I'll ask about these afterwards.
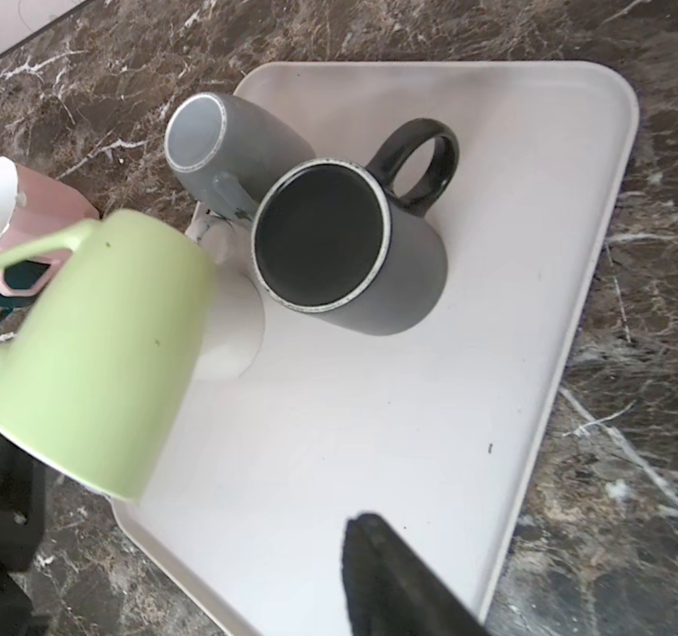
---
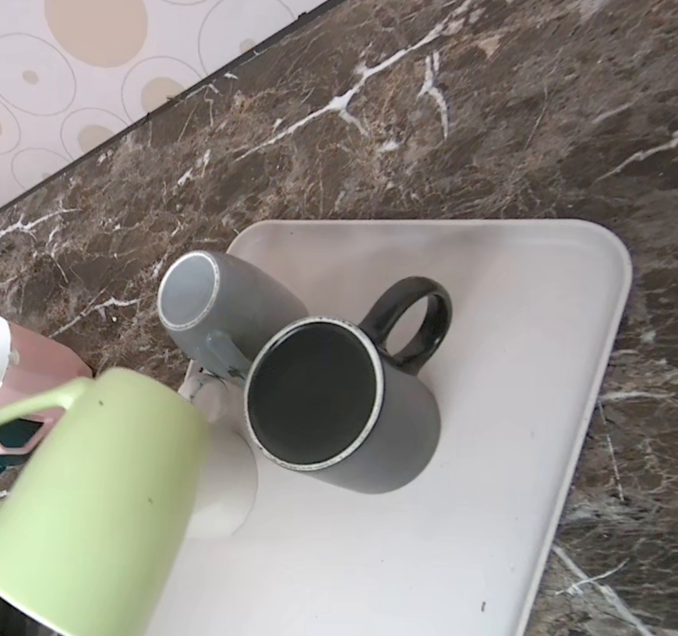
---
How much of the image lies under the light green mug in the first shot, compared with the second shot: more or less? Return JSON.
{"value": "more"}
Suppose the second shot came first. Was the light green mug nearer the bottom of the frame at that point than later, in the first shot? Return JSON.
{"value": "yes"}
